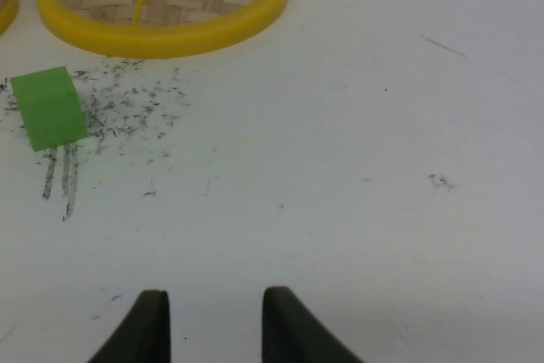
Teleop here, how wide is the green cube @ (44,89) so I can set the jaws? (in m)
0.035m.
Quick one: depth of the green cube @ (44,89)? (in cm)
32.7cm.
